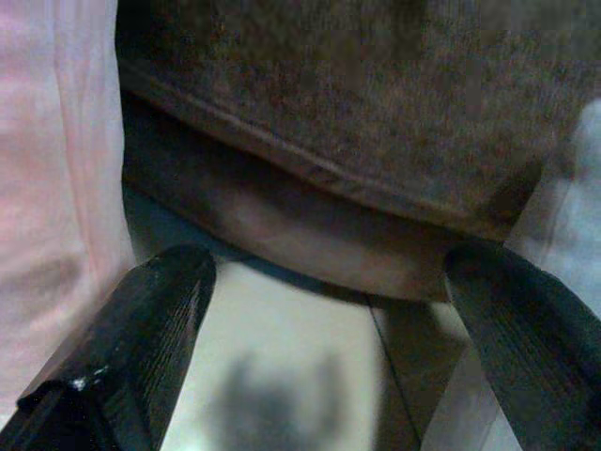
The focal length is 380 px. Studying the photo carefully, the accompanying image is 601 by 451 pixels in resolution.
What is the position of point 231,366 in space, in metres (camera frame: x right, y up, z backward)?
(-0.069, -0.136, -0.364)

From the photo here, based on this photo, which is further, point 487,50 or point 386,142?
point 386,142

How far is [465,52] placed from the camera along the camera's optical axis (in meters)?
0.137

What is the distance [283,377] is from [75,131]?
0.300m

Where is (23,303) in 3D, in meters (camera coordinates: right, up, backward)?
(-0.125, -0.036, -0.169)

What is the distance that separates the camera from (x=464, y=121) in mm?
158

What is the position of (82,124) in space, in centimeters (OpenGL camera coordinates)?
(-8.3, 3.7, -14.3)

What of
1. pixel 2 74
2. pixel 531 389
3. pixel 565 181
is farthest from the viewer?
pixel 565 181

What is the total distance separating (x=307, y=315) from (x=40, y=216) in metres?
0.296

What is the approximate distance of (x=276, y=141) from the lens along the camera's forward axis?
0.651 ft

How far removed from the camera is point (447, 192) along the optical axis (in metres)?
0.191

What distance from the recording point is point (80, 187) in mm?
157

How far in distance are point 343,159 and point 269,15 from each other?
73 mm

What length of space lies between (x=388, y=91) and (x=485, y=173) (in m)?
0.062

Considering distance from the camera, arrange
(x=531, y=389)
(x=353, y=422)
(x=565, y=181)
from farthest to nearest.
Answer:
(x=353, y=422), (x=565, y=181), (x=531, y=389)

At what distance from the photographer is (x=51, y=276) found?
0.170m

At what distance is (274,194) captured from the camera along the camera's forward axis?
0.277 metres

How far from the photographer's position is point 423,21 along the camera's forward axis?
0.435ft

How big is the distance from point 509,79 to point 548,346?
112 mm

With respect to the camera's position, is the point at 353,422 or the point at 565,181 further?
the point at 353,422

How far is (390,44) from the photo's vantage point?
0.141m

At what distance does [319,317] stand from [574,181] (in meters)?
0.292

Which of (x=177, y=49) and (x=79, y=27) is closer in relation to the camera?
(x=79, y=27)
